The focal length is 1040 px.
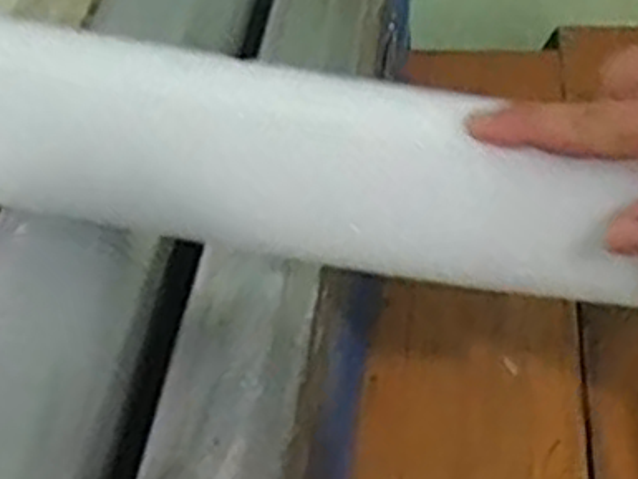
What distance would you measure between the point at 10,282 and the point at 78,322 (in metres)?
0.031

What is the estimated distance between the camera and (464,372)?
730 millimetres

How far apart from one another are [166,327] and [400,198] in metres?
0.118

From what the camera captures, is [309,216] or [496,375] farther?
[496,375]

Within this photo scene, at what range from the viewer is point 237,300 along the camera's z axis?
46.1 centimetres

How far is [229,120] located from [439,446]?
0.367 meters

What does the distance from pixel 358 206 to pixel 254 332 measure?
8.2 cm

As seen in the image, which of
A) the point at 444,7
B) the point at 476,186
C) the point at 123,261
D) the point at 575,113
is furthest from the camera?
the point at 444,7

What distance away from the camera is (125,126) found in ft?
1.290

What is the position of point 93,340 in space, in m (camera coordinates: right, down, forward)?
(-0.088, 0.040, 0.411)

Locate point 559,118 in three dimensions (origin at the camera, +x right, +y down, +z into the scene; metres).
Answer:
(0.083, -0.042, 0.354)

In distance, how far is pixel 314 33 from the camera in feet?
1.947

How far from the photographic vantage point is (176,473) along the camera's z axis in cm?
39.6

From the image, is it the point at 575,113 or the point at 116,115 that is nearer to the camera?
the point at 575,113

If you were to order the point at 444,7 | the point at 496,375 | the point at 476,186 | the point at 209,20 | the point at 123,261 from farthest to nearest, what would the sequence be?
the point at 444,7 > the point at 496,375 > the point at 209,20 > the point at 123,261 > the point at 476,186

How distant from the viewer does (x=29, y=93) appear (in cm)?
38.9

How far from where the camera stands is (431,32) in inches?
40.09

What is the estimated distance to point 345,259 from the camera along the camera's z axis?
1.362 ft

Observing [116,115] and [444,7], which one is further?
[444,7]

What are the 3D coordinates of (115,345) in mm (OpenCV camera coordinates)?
(-80, 42, 415)

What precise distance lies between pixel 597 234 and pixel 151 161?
17.1 centimetres

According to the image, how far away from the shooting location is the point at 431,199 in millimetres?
394

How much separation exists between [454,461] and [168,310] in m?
0.302
